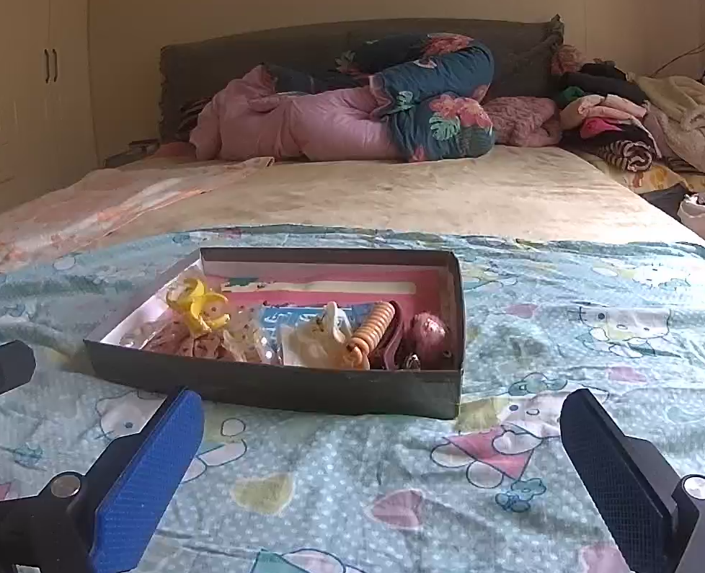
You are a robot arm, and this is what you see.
[INFO] 3D distance between the point at 431,460 and the point at 298,499: 8.1 cm.
[INFO] Euclidean the point at 53,260–the point at 143,112: 232.1 cm.
[INFO] the point at 399,381 depth: 27.3 cm.
[INFO] distance camera to the point at 53,260: 60.5 cm.
[INFO] spatial distance the point at 41,160 to the point at 399,381: 284.0 cm.
[INFO] depth diff the point at 143,112 - the point at 431,460: 222.9 cm.
[INFO] the point at 41,160 z-depth: 215.8 cm.
[INFO] closer to camera (the point at 298,499 vs the point at 378,131): The point at 298,499.
